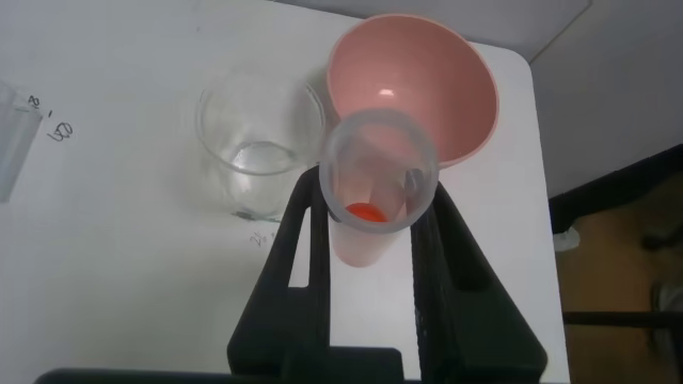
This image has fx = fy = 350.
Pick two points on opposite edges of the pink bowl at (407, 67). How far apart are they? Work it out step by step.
Real size ≈ 15.3 cm
Edge pixels: (336, 43), (496, 122)
Apparent size = √((496 − 336)² + (122 − 43)²) = 178 px
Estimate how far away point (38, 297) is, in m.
0.256
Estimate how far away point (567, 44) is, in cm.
40.5
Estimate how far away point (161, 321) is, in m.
0.264
